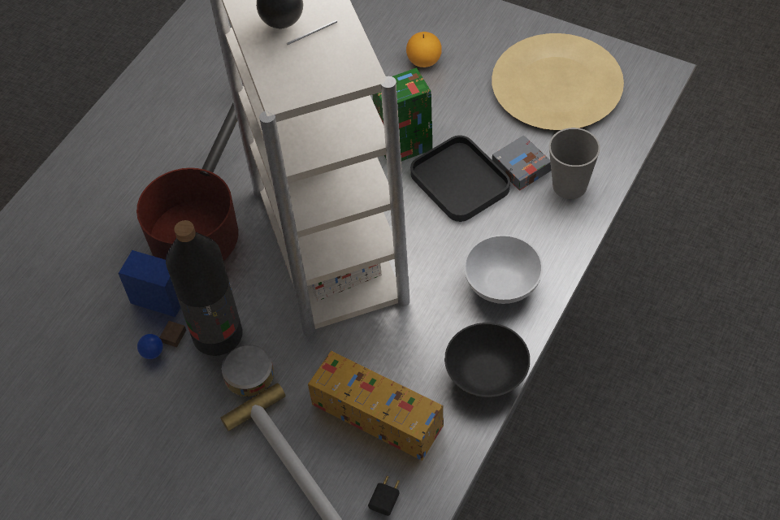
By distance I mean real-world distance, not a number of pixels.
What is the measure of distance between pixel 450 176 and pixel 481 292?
0.298m

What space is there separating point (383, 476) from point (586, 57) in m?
0.982

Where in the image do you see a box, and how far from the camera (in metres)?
(376, 405), 1.943 metres

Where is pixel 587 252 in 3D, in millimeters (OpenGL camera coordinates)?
(352, 14, -2179)

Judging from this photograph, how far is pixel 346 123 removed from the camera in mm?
1820

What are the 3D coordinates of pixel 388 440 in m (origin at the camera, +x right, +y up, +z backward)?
(-0.002, -0.293, -1.972)

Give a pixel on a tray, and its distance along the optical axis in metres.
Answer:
[460, 178], 2.285 metres

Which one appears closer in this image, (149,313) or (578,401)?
(149,313)

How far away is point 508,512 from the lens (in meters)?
2.785

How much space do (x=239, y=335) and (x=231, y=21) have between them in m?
0.580

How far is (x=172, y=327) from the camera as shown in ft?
6.928

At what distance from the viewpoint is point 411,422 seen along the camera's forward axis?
6.308 feet

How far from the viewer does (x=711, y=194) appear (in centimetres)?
327.2

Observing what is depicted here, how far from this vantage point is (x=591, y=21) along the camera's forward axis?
3663 mm

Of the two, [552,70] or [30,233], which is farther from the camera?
[552,70]

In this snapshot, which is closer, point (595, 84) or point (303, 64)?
point (303, 64)

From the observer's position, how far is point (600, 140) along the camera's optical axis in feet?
7.628

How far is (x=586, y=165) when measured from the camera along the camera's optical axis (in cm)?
215.1

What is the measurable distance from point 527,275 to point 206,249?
1.915 feet
